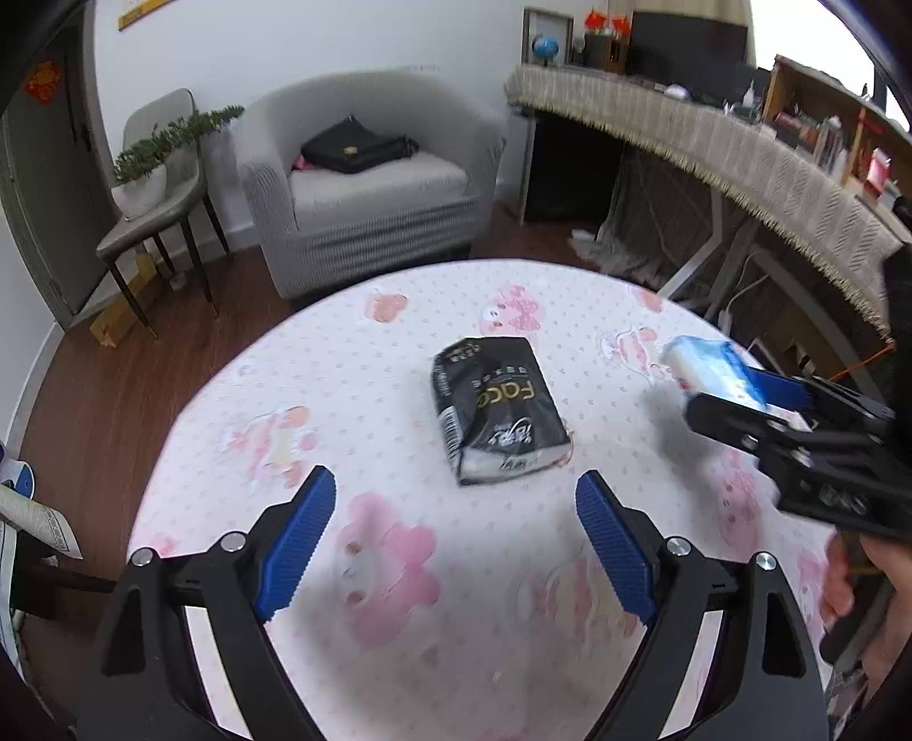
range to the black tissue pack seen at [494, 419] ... 160 millimeters
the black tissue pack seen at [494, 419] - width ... 56 millimeters
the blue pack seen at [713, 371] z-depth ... 138 millimeters
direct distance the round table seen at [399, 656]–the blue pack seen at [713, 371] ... 193 millimeters
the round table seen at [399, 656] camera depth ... 110 millimeters
